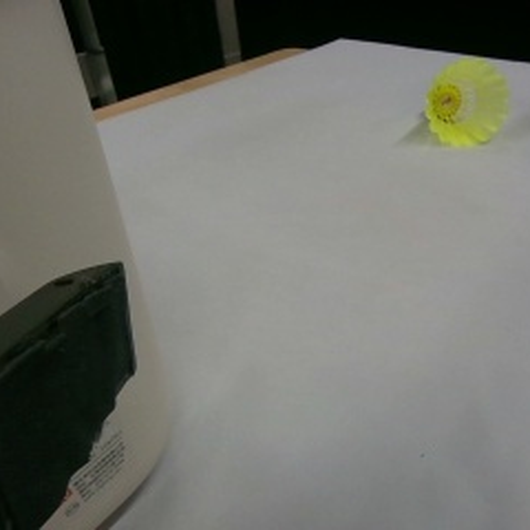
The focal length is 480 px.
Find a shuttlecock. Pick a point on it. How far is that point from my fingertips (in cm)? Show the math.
Where the fingertips would meet: at (366, 292), depth ≈ 11.2 cm
Shuttlecock: at (464, 102), depth ≈ 37.5 cm
Forward = object depth − fingertip depth = 37.5 − 11.2 = 26.3 cm
Right of the fingertips ≈ 10.3 cm
Down from the fingertips ≈ -13.4 cm
Total distance = √(forward² + right² + down²) = √(26.3² + 10.3² + (-13.4)²) = 31.3 cm
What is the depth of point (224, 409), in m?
0.180
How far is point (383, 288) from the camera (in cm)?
23.7
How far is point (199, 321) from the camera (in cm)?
21.9
